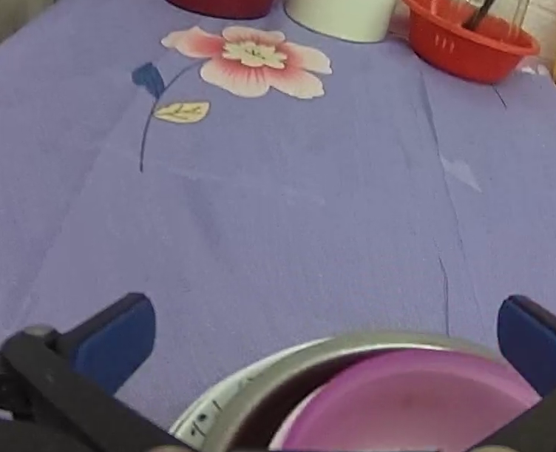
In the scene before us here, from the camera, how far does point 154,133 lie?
1.206 feet

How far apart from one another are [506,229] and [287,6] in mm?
403

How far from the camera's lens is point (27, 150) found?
0.320m

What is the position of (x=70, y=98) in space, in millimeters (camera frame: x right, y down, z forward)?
(-153, -89, 375)

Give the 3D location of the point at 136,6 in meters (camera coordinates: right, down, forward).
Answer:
(-0.156, -0.230, 0.544)

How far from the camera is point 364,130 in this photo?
0.445 metres

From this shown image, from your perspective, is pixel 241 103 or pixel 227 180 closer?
pixel 227 180

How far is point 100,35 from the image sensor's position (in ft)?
1.530

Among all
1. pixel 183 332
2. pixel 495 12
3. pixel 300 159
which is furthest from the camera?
pixel 495 12

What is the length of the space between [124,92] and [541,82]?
56.5 centimetres

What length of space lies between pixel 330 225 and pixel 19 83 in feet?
0.833

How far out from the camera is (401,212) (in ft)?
1.206

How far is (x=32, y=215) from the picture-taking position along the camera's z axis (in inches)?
11.09

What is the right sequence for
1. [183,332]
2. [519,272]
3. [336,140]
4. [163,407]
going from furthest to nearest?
[336,140]
[519,272]
[183,332]
[163,407]

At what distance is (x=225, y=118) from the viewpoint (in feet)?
1.328

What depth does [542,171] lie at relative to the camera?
18.47 inches

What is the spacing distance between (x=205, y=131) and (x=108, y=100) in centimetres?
7.8

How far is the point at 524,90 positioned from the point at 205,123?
1.480ft

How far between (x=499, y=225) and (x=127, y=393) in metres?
0.288

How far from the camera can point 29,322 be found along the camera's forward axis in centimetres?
23.3

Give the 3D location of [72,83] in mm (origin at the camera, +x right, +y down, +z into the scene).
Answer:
(-159, -104, 391)

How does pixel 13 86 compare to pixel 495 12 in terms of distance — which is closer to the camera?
pixel 13 86

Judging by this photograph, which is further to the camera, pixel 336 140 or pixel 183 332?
pixel 336 140
